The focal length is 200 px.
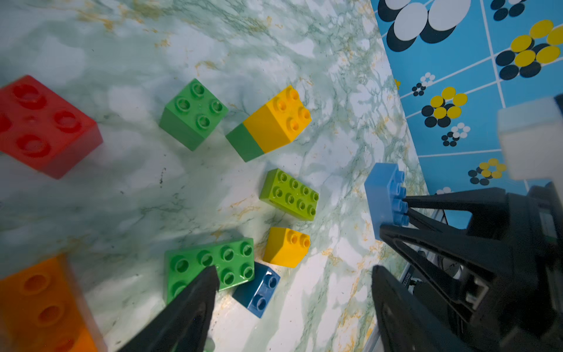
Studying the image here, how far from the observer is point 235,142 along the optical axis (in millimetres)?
188

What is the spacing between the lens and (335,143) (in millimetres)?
303

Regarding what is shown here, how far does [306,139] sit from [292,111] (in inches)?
4.65

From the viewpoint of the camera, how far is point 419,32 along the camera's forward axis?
19.52 inches

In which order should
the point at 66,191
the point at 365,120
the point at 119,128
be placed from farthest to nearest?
the point at 365,120 > the point at 119,128 > the point at 66,191

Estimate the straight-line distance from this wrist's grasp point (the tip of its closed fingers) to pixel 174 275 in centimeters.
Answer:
8.9

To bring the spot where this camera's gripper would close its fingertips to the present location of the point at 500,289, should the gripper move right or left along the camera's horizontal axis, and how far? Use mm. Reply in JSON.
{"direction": "right", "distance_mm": 118}

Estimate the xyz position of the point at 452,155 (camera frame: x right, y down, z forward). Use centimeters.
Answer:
(42.3, -2.3, 51.5)

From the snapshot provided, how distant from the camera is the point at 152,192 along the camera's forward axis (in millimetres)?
149

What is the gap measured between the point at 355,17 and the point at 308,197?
40.4 cm

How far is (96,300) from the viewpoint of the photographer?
12.2cm

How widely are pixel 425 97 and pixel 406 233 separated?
0.50m

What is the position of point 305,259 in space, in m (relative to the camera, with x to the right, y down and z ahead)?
(0.017, 0.102, 0.229)

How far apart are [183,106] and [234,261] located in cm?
11.8

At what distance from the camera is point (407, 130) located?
0.50 m

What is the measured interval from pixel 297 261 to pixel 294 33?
28.2 cm

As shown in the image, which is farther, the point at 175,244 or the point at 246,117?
the point at 246,117

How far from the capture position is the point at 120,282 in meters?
0.13

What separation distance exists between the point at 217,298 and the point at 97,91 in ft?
0.56

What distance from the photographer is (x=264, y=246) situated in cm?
20.0

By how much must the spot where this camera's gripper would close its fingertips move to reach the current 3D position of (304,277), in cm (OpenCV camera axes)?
(1.6, 6.9, 12.9)

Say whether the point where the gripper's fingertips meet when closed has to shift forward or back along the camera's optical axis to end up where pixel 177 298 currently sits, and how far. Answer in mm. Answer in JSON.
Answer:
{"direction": "back", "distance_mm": 25}

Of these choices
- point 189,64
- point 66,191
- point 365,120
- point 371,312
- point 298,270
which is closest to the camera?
point 66,191

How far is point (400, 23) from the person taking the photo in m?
0.52

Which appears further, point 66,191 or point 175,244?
point 175,244

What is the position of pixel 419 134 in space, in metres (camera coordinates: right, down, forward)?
(0.359, -0.080, 0.550)
